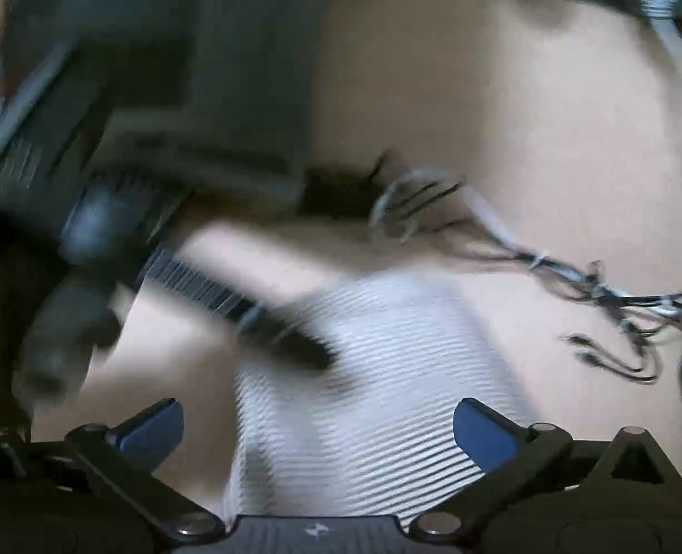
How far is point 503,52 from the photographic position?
0.36 m

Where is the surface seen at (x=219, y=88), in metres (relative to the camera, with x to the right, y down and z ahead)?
(-0.097, -0.157, 0.312)

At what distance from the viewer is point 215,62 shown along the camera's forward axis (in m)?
0.30

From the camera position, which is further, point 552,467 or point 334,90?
point 334,90

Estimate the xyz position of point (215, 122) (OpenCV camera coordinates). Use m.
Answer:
(-0.103, -0.132, 0.328)

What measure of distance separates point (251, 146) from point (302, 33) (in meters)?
0.10

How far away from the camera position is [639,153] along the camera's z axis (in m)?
0.33

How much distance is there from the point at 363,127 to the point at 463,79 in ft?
0.45

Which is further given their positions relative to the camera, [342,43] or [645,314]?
[342,43]

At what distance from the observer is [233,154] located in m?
0.33

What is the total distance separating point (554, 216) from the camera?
0.41m

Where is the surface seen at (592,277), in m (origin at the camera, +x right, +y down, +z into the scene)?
(0.275, -0.004, 0.404)

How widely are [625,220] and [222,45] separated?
0.41 m

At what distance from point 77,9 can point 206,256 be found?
36.6 cm

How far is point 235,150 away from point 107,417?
234 mm

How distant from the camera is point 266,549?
49mm

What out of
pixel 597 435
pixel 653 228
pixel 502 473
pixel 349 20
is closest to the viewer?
pixel 502 473

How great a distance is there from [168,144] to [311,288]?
0.651 ft

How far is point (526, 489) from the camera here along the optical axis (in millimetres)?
67

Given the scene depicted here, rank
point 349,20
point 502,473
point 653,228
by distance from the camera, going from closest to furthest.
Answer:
point 502,473
point 653,228
point 349,20

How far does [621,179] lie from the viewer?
348 millimetres

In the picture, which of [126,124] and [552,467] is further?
[126,124]

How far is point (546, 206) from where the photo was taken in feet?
1.33
